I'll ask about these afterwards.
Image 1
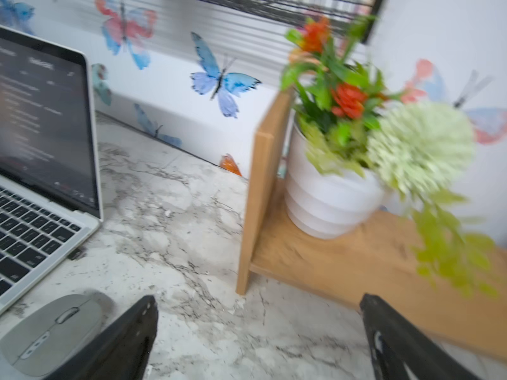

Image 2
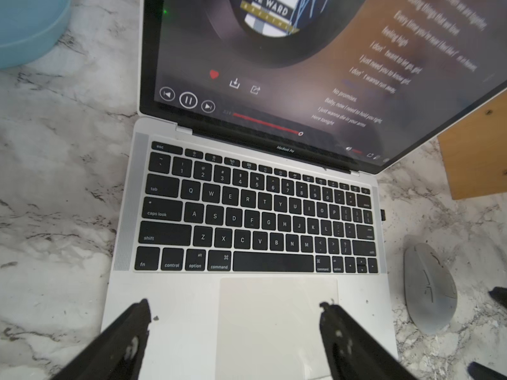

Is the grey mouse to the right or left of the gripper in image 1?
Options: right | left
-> left
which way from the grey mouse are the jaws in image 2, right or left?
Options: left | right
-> left
